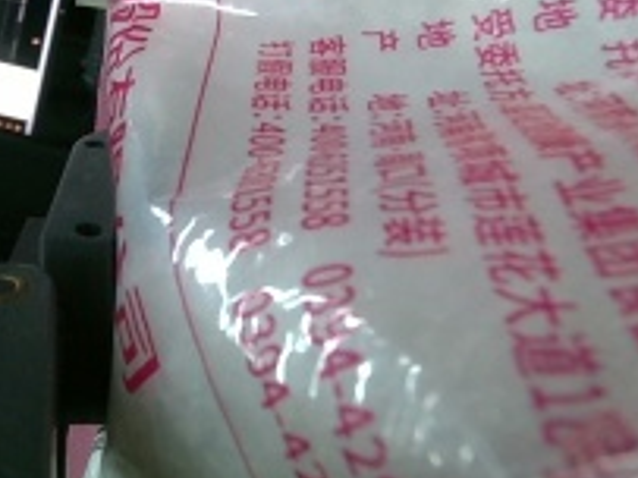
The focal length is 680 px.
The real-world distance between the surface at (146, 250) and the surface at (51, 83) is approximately one hundred fifty-one centimetres.
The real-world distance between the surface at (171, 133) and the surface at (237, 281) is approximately three centimetres.
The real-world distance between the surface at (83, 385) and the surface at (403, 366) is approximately four centimetres.
